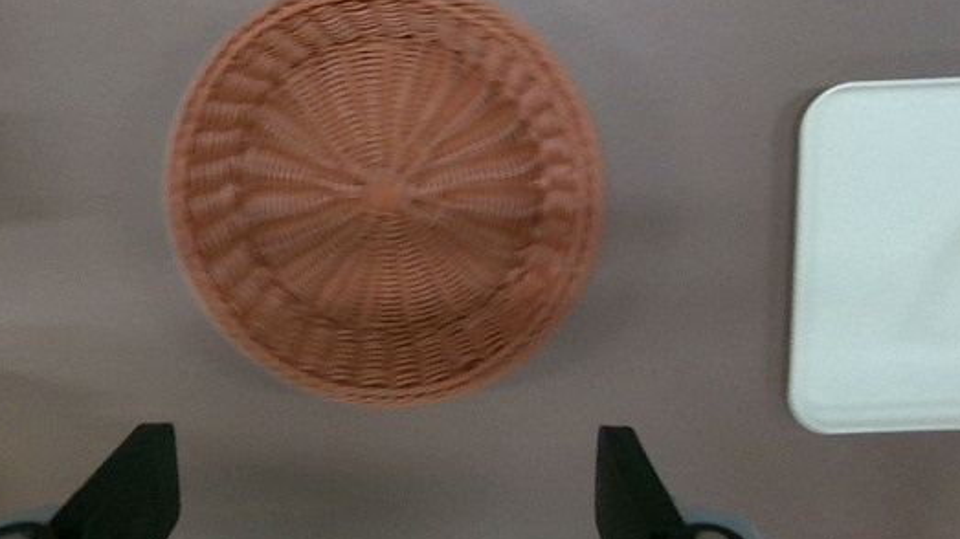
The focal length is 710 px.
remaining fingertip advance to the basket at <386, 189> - 359 mm
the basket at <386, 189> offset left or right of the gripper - 29 mm left
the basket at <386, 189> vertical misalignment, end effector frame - 6 mm up
